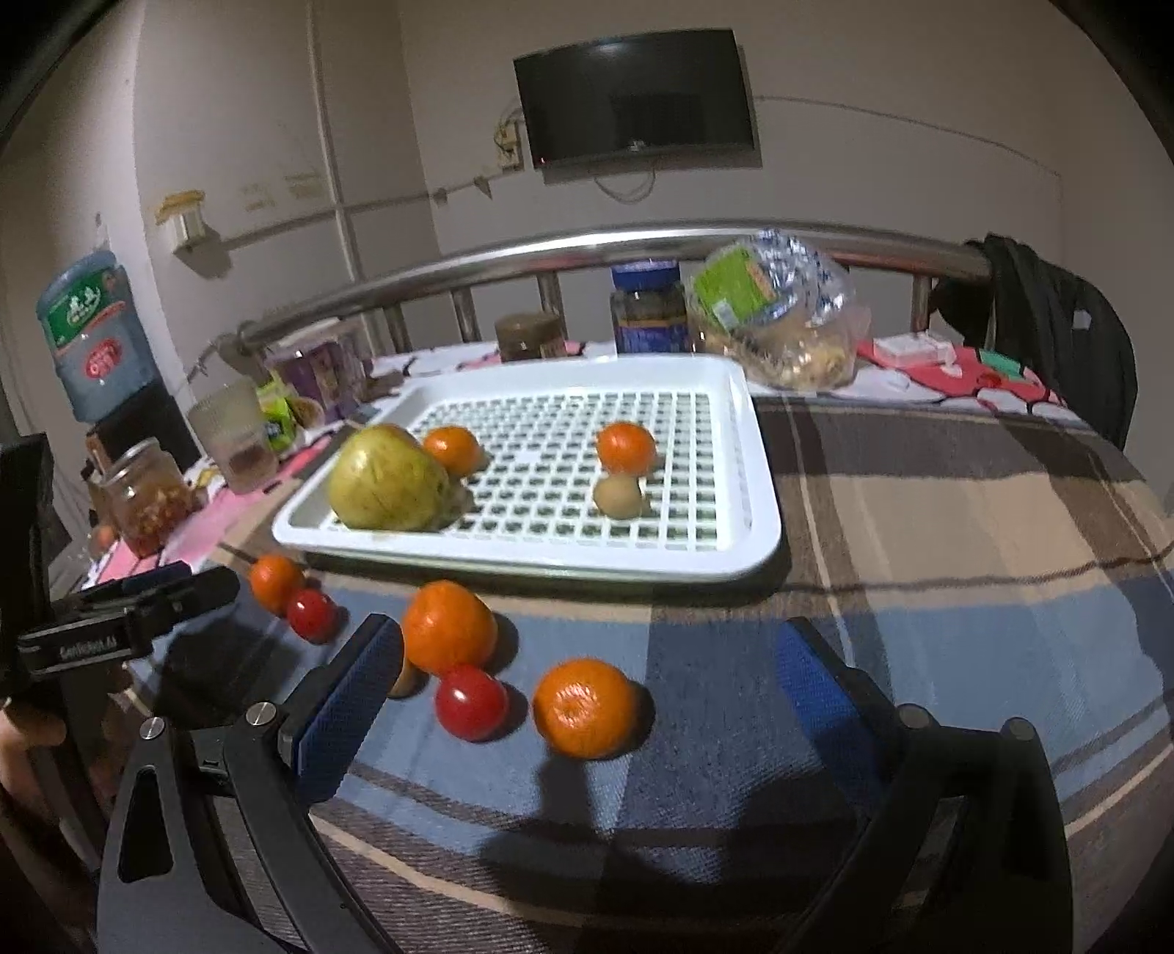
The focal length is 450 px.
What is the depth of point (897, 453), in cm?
28.2
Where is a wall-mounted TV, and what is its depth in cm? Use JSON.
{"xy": [593, 107], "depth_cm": 110.3}
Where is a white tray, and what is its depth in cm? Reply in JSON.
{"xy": [711, 521], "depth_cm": 24.3}
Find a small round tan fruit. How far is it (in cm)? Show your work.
Location: (617, 494)
Opposite edges: (593, 497), (643, 497)
Size in pixels = 643 − 593 = 50 px
True size ≈ 2.8 cm
Distance = focal length × true size ÷ size in pixels = 450 × 2.8 ÷ 50 = 25.2 cm
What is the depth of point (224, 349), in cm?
77.4
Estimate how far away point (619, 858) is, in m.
0.119
